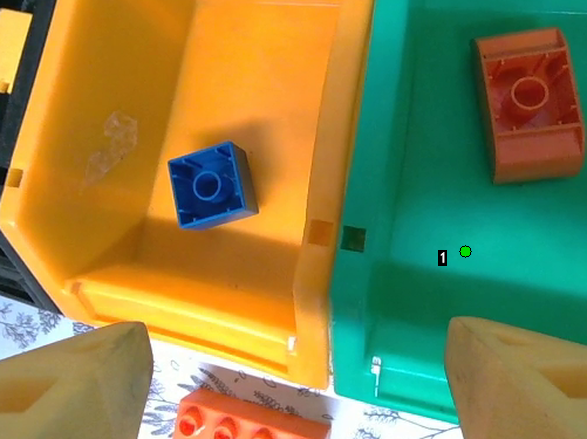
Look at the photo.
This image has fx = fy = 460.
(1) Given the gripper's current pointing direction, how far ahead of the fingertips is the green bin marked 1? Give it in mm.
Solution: approx. 88 mm
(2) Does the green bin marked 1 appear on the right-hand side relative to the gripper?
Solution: yes
